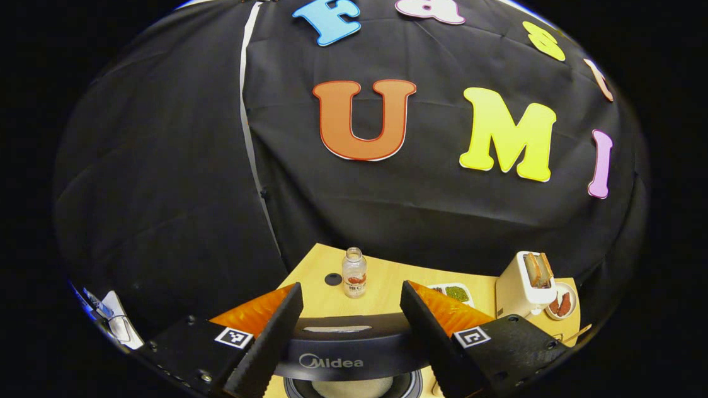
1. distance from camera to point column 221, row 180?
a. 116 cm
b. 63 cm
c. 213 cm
b
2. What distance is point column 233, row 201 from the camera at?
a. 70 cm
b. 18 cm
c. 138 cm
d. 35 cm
a
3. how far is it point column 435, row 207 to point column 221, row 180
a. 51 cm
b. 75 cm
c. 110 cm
b
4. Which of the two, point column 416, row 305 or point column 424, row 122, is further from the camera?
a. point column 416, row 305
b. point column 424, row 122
b
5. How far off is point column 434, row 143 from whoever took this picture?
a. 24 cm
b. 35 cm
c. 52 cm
c
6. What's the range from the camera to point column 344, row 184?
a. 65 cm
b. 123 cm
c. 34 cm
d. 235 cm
a
